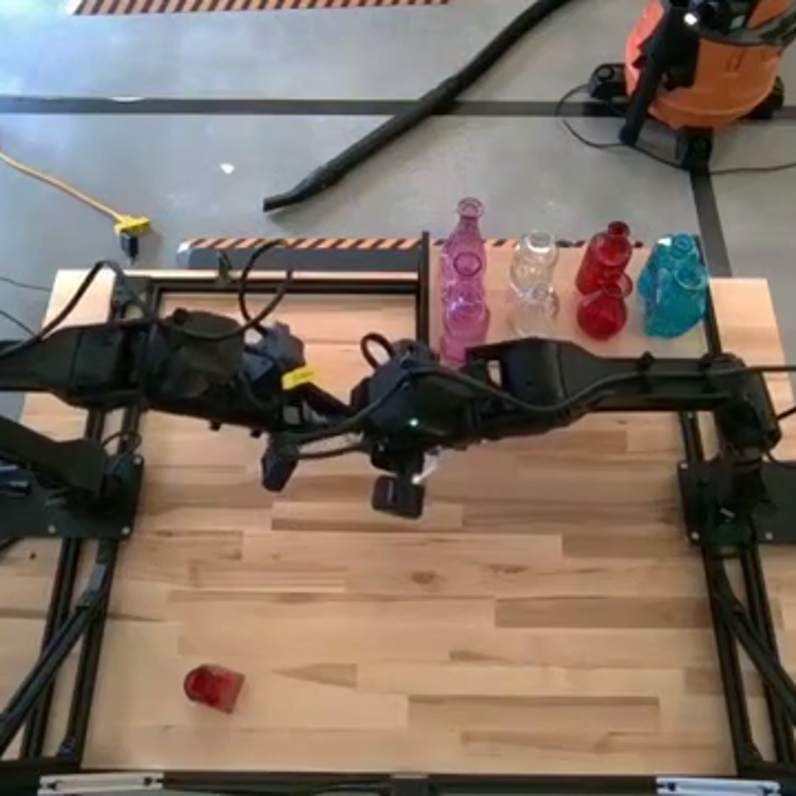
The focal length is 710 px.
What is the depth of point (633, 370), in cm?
61.1
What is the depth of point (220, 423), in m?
0.687
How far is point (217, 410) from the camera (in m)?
0.666
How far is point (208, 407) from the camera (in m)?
0.663
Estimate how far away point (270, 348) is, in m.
0.658
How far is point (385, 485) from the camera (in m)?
0.681
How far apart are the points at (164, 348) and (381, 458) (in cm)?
24.4
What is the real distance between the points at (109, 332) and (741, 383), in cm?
56.6
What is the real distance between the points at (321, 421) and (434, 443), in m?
0.119
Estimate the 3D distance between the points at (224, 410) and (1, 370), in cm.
19.8
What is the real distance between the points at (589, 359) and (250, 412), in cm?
31.7
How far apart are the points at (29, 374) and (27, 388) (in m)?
0.025
